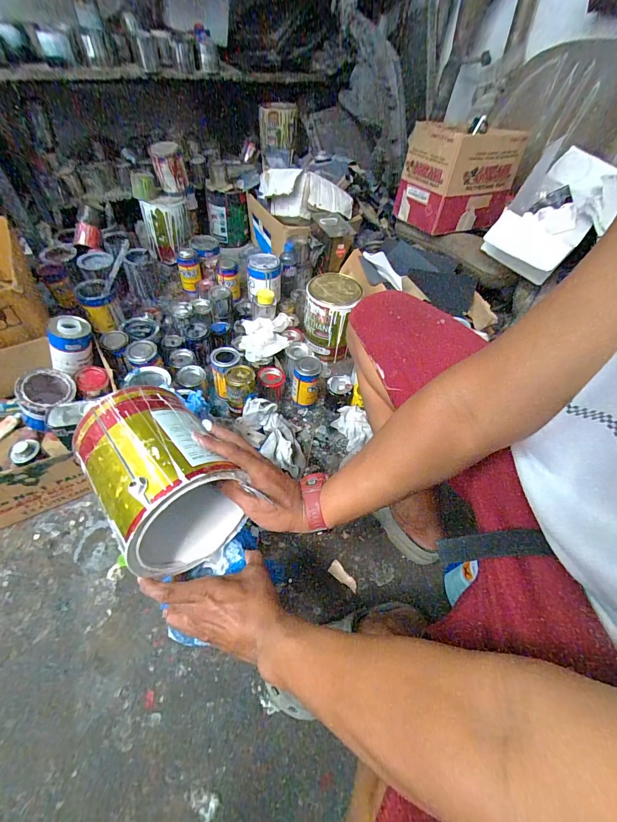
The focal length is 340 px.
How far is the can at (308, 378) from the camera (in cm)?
92.4
